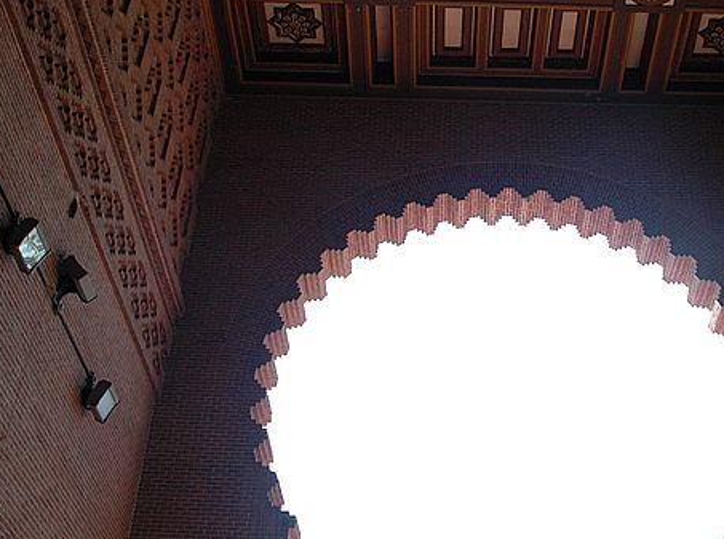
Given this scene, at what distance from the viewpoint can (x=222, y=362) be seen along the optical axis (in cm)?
768

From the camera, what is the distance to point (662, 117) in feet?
28.4

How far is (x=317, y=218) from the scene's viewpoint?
27.2 feet

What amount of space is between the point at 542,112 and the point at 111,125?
3.69 meters

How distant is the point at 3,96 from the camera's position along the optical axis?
5046 mm

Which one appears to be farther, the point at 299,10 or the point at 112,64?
the point at 299,10

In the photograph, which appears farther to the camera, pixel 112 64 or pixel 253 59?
pixel 253 59

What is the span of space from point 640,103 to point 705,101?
1.75 feet

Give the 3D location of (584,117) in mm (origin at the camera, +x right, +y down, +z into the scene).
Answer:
(1767, -1210, 8703)

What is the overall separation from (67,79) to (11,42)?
2.24 ft

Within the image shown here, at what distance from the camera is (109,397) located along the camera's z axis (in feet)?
20.6

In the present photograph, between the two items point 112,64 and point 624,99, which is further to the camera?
point 624,99

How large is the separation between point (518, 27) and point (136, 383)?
3.91 m

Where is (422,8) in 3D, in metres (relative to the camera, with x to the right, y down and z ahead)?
(0.45, -1.95, 8.24)

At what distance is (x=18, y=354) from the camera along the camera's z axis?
526 cm

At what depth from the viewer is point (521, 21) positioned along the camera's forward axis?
8.42 metres

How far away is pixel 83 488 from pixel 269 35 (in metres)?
3.93

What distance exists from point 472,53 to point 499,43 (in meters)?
0.23

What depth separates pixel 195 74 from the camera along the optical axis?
8212 mm

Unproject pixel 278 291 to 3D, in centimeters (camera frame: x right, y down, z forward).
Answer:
(-58, 15, 798)

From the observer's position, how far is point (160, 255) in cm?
738
